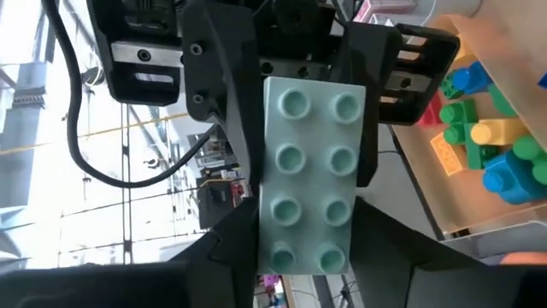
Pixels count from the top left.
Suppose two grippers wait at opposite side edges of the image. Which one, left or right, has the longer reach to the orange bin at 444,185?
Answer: Left
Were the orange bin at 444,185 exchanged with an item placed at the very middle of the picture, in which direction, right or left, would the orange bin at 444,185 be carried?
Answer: Left
